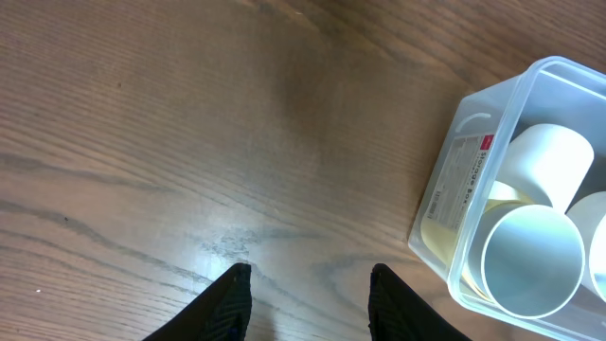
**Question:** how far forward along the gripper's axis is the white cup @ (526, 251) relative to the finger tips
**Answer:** 0.103 metres

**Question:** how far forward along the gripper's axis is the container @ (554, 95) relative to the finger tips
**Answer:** 0.166 metres

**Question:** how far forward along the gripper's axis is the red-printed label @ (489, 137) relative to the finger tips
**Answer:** 0.141 metres

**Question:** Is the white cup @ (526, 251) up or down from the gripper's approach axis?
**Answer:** down

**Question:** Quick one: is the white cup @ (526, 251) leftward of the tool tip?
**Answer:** no

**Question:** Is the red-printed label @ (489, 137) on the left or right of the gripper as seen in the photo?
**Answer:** right

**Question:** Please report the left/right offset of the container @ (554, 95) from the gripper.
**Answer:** right 0.192 metres

